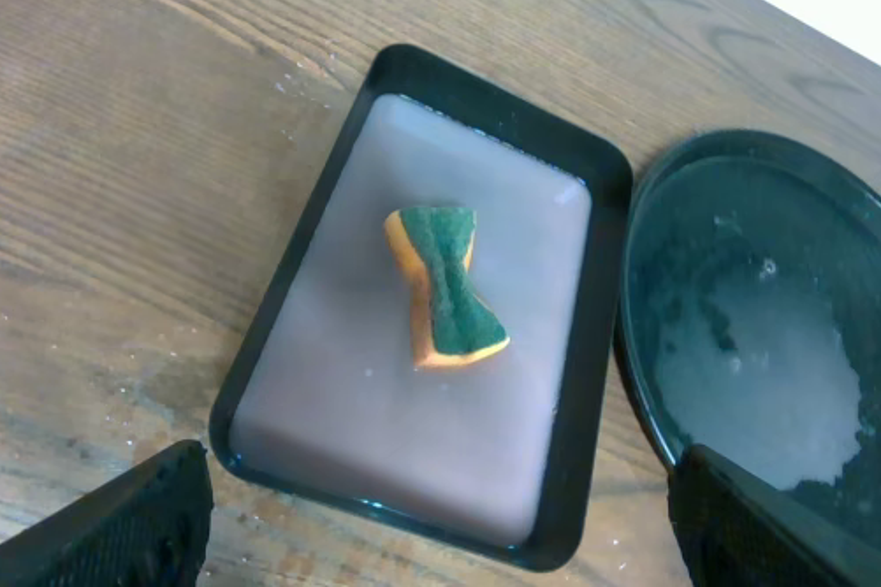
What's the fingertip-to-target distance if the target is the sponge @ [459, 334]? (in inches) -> 8.3
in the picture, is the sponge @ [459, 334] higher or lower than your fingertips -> higher
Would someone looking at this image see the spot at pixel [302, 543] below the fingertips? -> yes
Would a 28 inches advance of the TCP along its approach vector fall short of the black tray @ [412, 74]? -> no
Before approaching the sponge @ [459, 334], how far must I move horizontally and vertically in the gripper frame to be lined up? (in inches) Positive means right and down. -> (0.4, 3.6)
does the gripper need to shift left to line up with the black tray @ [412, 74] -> yes
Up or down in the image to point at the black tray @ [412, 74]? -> up
